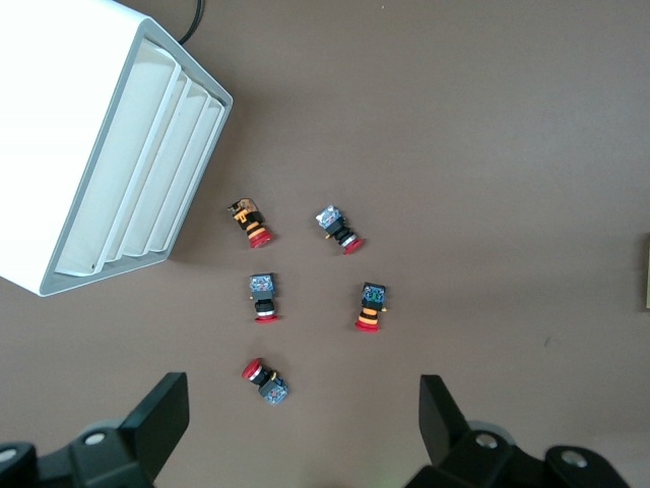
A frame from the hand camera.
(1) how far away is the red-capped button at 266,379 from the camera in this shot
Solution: About 660 millimeters
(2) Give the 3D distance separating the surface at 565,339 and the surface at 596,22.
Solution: About 498 millimeters
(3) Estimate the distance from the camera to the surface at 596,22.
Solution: About 596 millimeters
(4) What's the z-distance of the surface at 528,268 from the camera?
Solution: About 640 millimeters
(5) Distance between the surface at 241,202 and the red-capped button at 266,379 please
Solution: About 297 millimeters
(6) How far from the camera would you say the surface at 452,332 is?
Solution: About 655 millimeters
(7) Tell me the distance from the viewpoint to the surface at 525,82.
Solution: About 609 millimeters
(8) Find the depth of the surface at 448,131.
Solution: About 620 millimeters
